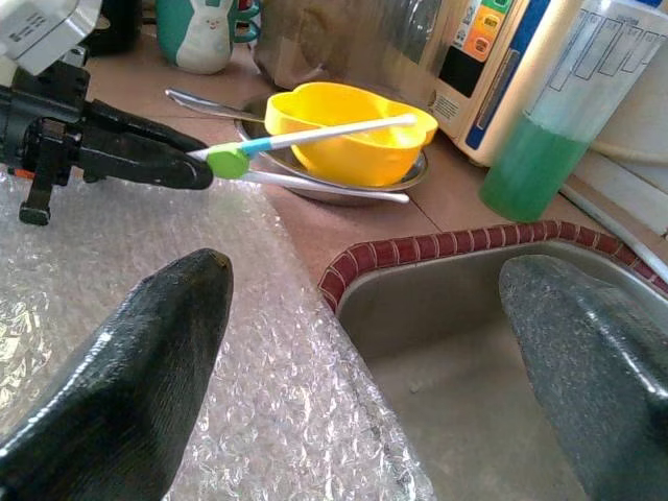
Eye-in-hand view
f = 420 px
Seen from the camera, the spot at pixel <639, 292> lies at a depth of 368 millimeters.
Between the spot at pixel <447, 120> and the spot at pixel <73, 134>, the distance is 337 millimeters.
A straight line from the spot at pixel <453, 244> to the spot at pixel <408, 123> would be 100 millimeters long.
